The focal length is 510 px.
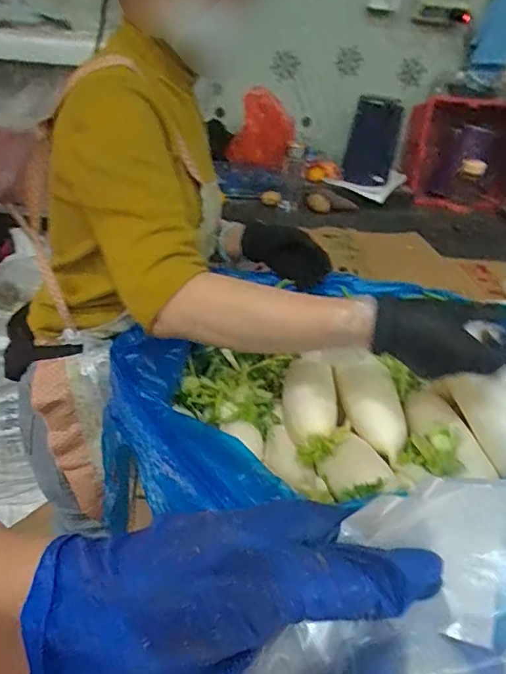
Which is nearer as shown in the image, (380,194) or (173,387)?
(173,387)

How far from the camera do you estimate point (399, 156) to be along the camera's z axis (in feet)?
5.477

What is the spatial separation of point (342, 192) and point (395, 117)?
27.1 centimetres

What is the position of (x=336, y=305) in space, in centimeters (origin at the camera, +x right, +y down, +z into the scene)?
(7.8, -2.9, 47.8)

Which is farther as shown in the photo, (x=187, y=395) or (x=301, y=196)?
(x=301, y=196)

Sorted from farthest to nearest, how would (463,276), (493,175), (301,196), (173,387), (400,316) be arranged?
1. (493,175)
2. (301,196)
3. (463,276)
4. (173,387)
5. (400,316)

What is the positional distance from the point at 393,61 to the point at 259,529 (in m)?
1.929

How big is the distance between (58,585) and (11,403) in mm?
1238

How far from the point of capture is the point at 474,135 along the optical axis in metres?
1.678

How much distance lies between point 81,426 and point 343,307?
1.605 feet

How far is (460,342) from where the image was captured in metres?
0.475

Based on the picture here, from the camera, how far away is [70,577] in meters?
0.192

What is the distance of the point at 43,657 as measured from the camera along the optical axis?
0.596ft

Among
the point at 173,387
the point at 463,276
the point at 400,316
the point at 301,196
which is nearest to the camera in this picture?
the point at 400,316

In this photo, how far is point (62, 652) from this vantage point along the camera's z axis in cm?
18.1

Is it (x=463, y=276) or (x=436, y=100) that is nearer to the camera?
(x=463, y=276)

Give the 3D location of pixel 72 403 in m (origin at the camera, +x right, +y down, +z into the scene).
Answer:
(-0.271, 0.100, 0.756)

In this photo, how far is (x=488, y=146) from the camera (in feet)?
5.625

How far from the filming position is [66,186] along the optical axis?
2.189ft

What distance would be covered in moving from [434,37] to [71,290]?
1602 millimetres

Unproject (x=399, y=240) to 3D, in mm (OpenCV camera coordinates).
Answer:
(367, -242, 1280)

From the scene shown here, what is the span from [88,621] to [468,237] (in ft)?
5.794

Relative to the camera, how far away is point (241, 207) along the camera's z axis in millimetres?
1545
